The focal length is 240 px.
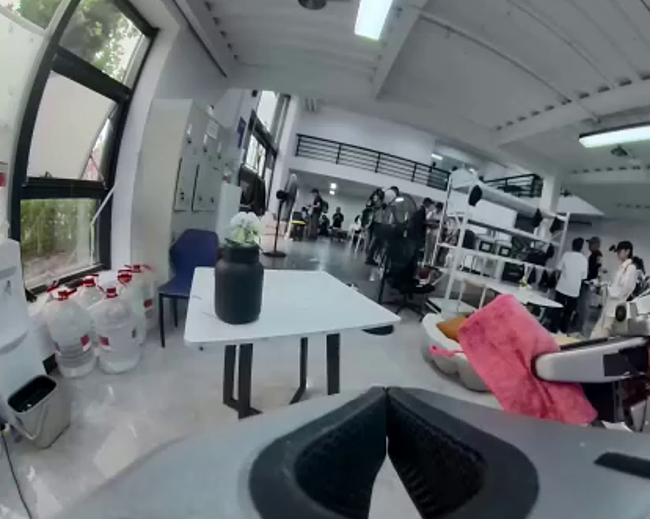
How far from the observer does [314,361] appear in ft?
5.795

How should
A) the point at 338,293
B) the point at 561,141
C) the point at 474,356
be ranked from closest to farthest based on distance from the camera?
the point at 474,356 < the point at 338,293 < the point at 561,141

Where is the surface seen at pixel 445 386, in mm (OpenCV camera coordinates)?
(911, 1024, 1557)

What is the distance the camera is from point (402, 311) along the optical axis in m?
3.053

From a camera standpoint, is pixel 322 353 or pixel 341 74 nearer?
pixel 322 353

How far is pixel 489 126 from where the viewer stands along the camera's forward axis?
2.679 meters

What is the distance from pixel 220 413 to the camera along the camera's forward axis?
1179 millimetres

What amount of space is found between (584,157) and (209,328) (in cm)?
467.7

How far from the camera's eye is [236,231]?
107.8 centimetres

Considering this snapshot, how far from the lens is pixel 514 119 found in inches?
89.09

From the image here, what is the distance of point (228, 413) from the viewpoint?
1183 millimetres

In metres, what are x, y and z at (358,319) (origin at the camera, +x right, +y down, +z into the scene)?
(0.114, 0.211, 0.812)

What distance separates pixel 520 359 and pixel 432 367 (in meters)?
2.021

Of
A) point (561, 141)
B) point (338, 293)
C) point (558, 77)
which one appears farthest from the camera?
point (561, 141)

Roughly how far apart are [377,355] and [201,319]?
1699 mm

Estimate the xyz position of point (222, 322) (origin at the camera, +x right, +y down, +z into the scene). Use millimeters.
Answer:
(-297, 174, 665)

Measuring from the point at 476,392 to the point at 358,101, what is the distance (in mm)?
3545

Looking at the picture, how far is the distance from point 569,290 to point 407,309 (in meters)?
2.776

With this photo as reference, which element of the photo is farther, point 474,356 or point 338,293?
point 338,293

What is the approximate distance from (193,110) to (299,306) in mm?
1981

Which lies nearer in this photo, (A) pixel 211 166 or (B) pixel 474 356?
(B) pixel 474 356

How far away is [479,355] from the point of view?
18.6 centimetres

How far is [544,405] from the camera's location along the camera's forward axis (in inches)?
5.10
